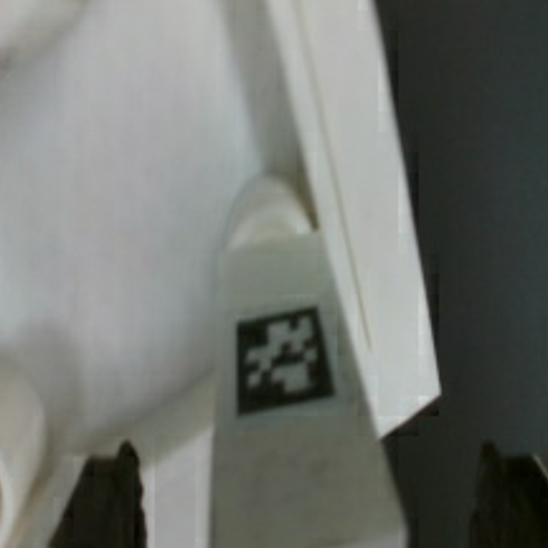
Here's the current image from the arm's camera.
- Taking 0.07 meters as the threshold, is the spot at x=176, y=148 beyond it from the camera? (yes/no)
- Yes
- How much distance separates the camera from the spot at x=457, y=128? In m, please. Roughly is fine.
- 0.15 meters
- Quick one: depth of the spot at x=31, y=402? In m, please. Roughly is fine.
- 0.16 meters
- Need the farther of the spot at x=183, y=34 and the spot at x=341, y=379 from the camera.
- The spot at x=183, y=34
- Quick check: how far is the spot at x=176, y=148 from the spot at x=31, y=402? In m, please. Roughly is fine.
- 0.08 meters
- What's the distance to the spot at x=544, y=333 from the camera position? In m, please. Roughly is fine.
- 0.17 meters
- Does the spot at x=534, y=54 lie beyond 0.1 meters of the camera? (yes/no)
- Yes
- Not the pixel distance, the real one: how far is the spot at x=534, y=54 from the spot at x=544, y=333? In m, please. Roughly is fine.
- 0.07 meters
